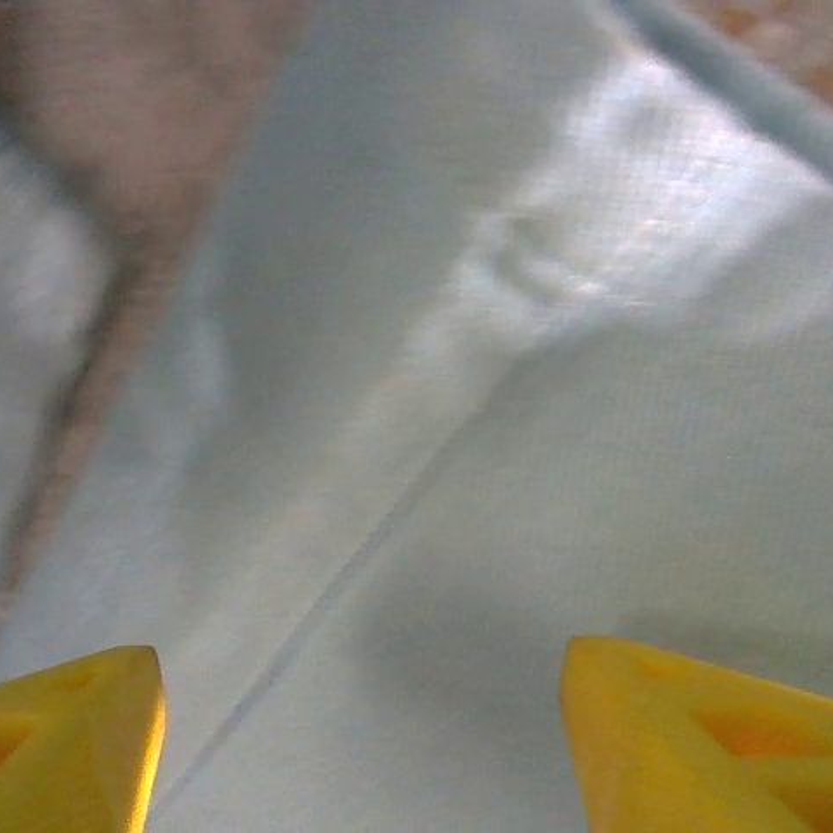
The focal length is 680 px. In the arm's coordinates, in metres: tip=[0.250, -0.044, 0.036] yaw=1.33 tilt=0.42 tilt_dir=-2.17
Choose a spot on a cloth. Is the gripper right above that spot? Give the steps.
Cloth: pixel (544, 523)
Where the gripper would land: (416, 586)
Error right in the image ≈ 0.021 m
Error up in the image ≈ 0.015 m
Image right, in the arm's axes = (cos(yaw), sin(yaw)) = (cos(1.33), sin(1.33)) = (0.238, 0.971)
Image up, in the arm's axes = (-sin(yaw), cos(yaw)) = (-0.971, 0.238)
Move = error right * image right + error up * image up = 0.021 * (0.238, 0.971) + 0.015 * (-0.971, 0.238) = (-0.010, 0.024) m
Goal = tip + move = (0.250, -0.044) + (-0.010, 0.024) = (0.240, -0.020) m
Length of the move = sqrt((-0.010)^2 + 0.024^2) = 0.026 m
Lined up (within 0.02 m)? 0.026 >= 0.02, so no
